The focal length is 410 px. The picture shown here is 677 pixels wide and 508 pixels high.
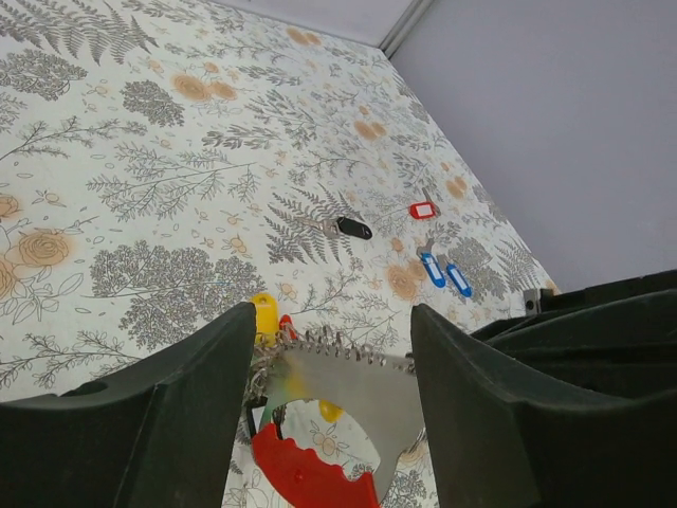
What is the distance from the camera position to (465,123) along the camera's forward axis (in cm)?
81.5

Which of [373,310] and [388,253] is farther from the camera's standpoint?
[388,253]

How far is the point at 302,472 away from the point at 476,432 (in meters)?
0.163

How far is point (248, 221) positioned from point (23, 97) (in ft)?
0.647

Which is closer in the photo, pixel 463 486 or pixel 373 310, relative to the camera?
pixel 463 486

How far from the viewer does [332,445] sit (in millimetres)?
310

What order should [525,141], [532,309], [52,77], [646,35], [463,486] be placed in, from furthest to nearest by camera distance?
[525,141] → [646,35] → [52,77] → [532,309] → [463,486]

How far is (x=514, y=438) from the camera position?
0.065m

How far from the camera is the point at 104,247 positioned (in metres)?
0.292

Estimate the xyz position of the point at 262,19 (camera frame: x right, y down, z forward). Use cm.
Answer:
(-11.9, -36.6, 62.3)

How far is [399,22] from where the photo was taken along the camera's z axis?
2.789ft

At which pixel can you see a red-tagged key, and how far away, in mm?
(422, 210), 566 mm

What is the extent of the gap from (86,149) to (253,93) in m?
0.229

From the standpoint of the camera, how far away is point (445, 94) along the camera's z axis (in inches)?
32.69

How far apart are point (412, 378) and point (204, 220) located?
23.8 cm

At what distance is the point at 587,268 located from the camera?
2.391 feet

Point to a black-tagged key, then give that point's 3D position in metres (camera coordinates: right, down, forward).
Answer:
(352, 228), at (0.013, -0.035, 0.462)

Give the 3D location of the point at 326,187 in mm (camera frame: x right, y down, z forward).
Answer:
(-17, -83, 481)

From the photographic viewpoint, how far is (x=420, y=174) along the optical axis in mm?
638
